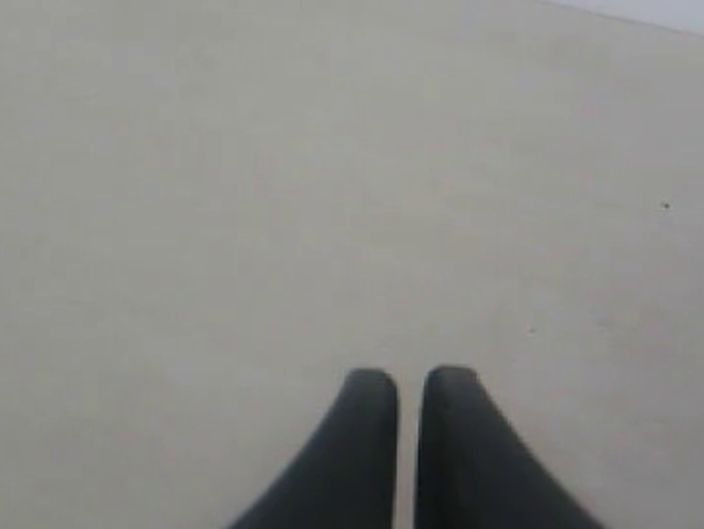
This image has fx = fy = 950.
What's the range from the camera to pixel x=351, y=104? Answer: 52.5 cm
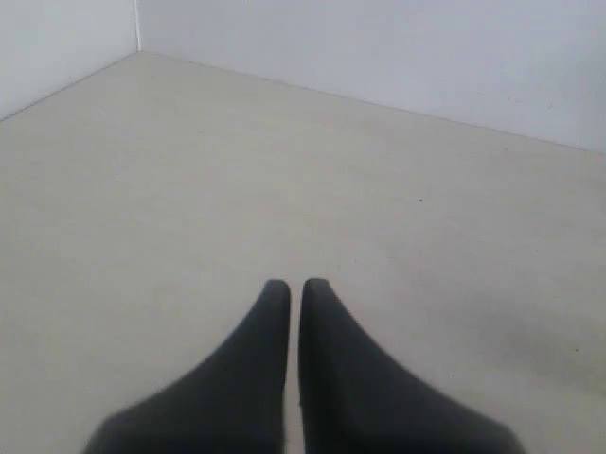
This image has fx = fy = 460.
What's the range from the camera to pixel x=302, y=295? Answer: 10.5 cm
